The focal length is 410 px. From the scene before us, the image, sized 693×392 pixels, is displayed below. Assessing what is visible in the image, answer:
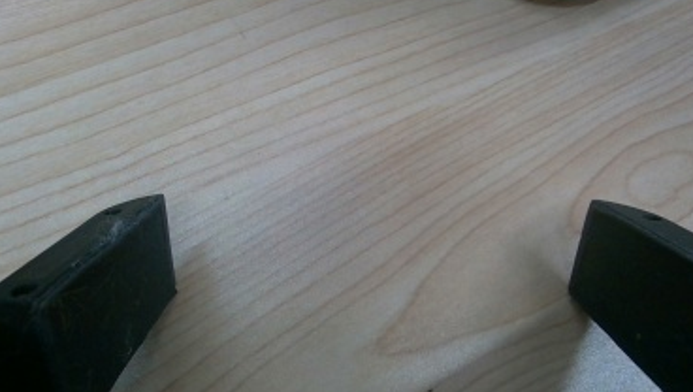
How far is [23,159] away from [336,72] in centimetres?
9.1

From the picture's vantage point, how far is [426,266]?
3.92 inches

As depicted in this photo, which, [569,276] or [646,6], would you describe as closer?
[569,276]

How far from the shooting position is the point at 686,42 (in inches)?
5.29

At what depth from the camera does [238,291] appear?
96 mm

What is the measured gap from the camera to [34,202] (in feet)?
0.337

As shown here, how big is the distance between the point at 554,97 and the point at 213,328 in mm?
114

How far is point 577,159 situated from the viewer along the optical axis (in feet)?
0.374

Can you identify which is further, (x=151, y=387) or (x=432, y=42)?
(x=432, y=42)

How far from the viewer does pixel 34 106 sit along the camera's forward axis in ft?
0.376

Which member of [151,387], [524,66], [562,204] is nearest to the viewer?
[151,387]

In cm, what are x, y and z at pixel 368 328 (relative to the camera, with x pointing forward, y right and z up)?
(9.3, 0.5, -3.0)

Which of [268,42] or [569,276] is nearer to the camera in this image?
[569,276]

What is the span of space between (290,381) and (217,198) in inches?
1.90

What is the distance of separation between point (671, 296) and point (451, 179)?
0.054 meters

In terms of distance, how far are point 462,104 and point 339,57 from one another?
4.0 centimetres

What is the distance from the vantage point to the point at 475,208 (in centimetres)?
10.7

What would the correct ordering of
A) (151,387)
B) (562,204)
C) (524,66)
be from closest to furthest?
(151,387), (562,204), (524,66)

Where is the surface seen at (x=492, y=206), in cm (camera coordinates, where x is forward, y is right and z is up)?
(10.7, 3.8, -0.3)

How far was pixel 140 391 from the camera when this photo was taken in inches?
3.38

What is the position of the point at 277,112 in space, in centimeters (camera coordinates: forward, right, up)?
(11.7, -2.0, 2.4)

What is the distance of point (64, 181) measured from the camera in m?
0.105

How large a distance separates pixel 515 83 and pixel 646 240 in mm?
69
